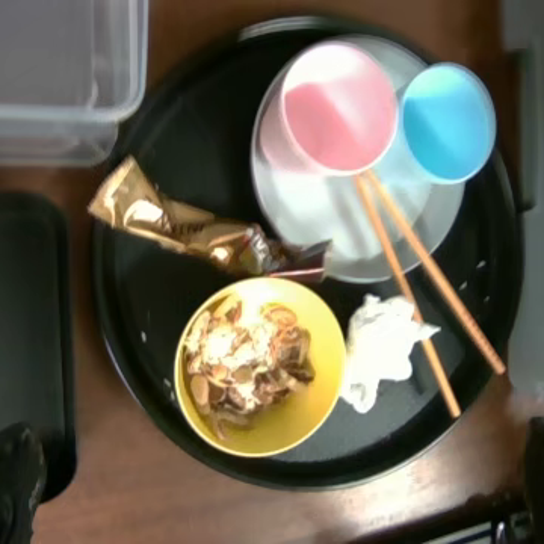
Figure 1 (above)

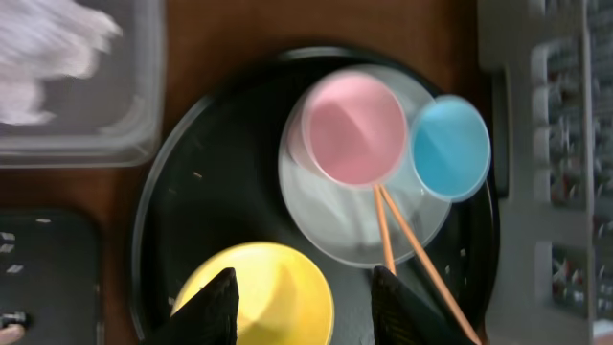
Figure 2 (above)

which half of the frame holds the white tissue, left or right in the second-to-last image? right
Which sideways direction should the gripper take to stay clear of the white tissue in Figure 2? right
